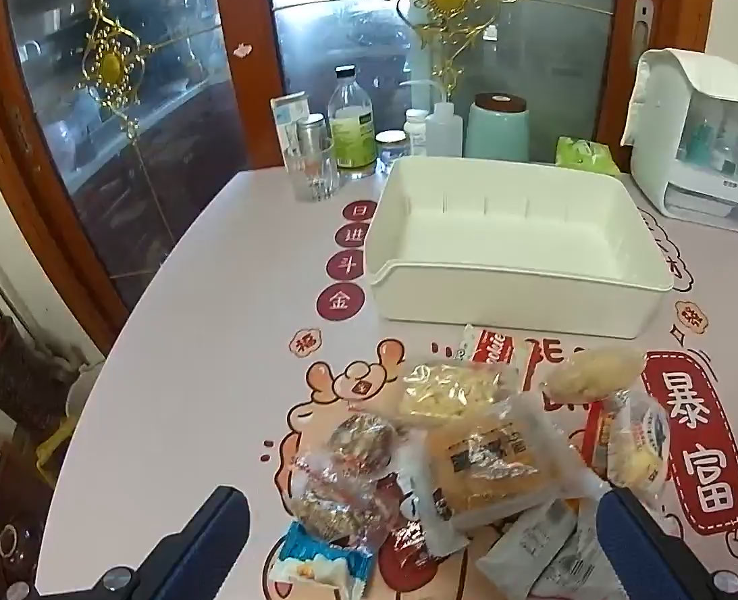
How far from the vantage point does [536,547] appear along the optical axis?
0.757 ft

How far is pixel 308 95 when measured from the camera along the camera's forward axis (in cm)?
72.0

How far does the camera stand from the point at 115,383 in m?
0.435

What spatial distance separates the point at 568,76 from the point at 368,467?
2.457 ft

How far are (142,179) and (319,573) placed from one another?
1097 millimetres

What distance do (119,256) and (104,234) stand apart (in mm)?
89

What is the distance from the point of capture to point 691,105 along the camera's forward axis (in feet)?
1.420

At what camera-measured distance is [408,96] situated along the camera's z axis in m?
0.710

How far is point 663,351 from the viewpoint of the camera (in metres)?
0.375

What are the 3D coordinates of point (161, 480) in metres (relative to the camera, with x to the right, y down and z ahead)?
(-0.205, 0.160, 0.335)

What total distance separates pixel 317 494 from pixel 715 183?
2.355 ft

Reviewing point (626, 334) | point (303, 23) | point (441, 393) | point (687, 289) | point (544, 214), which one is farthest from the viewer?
point (303, 23)

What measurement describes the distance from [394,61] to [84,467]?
0.766 metres

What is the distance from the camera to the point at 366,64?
0.674 meters

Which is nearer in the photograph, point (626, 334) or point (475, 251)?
point (626, 334)

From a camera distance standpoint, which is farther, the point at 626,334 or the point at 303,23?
the point at 303,23

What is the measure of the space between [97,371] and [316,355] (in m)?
1.293

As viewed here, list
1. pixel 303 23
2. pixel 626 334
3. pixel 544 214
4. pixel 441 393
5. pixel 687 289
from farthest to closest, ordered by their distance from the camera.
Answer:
pixel 303 23
pixel 544 214
pixel 687 289
pixel 626 334
pixel 441 393

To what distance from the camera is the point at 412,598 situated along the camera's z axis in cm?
24.1

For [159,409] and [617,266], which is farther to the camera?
[617,266]

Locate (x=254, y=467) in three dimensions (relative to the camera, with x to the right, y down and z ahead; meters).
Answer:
(-0.105, 0.144, 0.337)

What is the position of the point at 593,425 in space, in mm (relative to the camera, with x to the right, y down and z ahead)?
(202, 108, 322)

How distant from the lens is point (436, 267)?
0.375 meters
